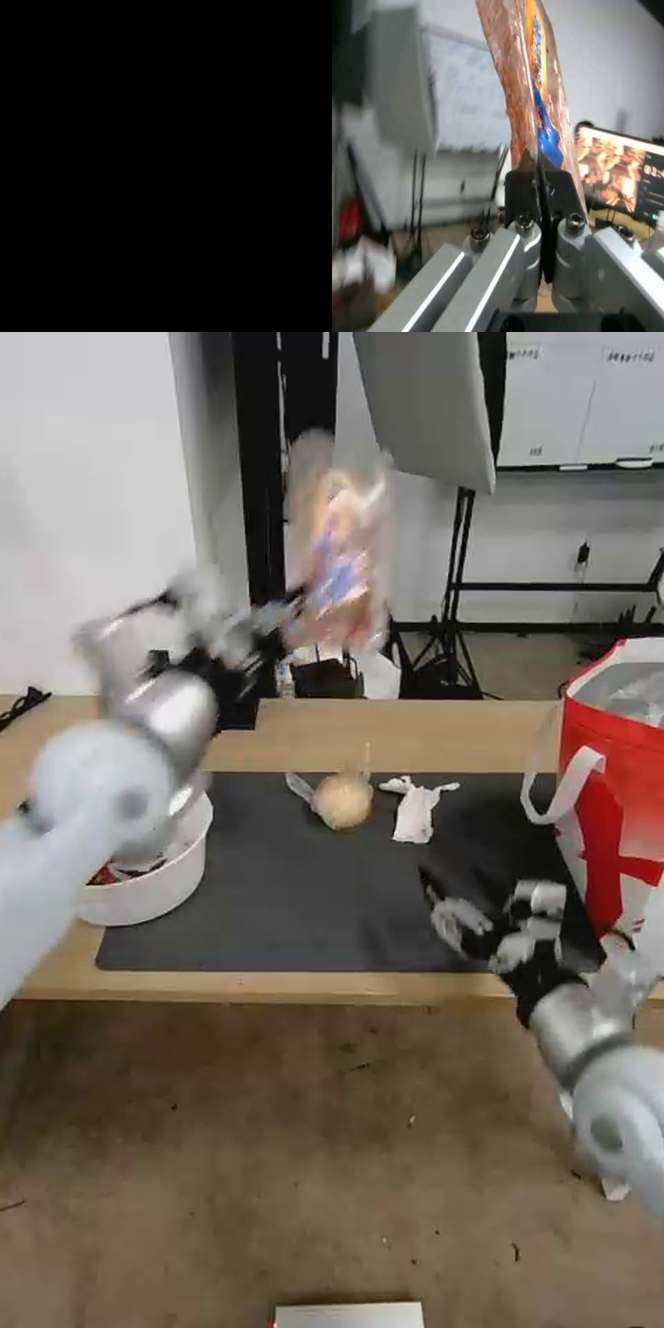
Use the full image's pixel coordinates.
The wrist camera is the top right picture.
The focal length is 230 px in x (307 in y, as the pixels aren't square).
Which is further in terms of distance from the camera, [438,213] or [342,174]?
[438,213]

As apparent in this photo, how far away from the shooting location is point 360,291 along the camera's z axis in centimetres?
86.6

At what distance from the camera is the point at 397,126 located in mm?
1613

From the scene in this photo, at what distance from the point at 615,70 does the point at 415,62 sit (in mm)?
4020

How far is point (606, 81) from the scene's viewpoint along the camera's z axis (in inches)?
160.33

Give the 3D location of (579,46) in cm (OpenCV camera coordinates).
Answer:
(135.4, -148.2, 360.2)

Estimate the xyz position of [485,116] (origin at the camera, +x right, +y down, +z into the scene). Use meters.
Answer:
(-0.163, -0.498, 3.057)

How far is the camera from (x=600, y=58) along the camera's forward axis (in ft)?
12.733

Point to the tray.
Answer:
(533, 92)

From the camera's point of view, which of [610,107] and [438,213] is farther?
[610,107]

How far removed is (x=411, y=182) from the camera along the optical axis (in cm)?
281.7

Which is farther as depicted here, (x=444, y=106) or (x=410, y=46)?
(x=444, y=106)

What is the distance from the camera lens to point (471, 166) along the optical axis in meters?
3.238

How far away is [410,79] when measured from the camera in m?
1.387

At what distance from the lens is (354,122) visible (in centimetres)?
237.3

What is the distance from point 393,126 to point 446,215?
1608 mm

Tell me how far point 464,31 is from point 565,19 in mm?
1613

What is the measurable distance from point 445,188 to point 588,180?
209.2 cm
